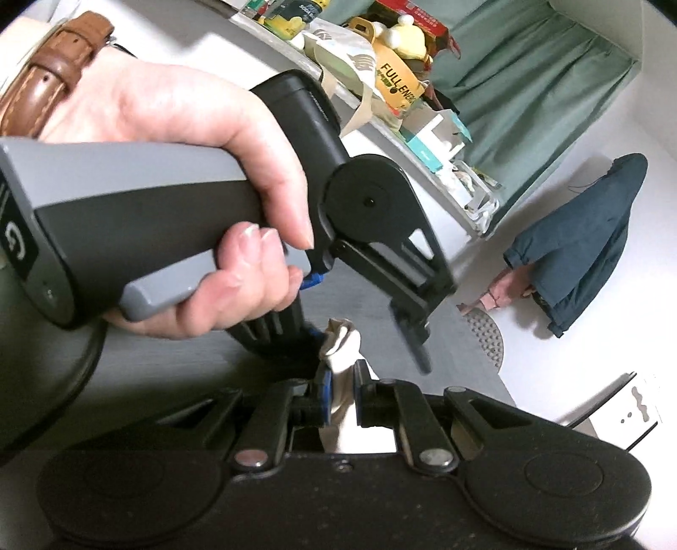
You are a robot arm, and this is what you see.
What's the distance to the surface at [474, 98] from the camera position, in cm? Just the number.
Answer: 118.7
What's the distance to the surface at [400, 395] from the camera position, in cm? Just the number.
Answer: 8.7
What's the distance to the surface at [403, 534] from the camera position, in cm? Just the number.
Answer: 3.9
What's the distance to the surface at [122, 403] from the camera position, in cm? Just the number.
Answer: 11.0
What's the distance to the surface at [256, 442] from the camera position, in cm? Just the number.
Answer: 6.2
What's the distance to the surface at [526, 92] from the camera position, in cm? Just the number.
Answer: 101.5
